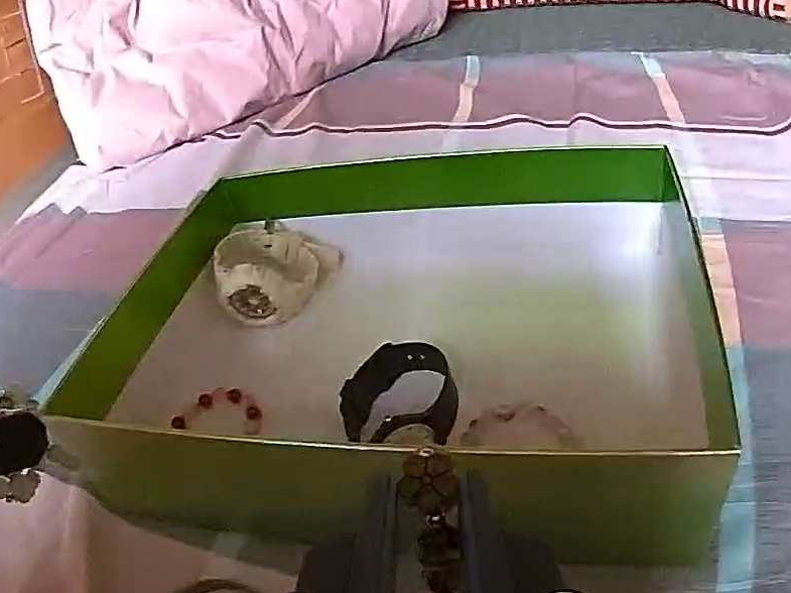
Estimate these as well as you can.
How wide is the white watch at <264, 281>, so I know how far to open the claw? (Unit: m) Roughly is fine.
about 0.07m

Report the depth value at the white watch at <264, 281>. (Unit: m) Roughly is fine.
about 0.34m

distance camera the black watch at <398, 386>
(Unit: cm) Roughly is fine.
about 31cm

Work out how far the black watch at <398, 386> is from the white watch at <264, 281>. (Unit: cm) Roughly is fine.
about 10cm

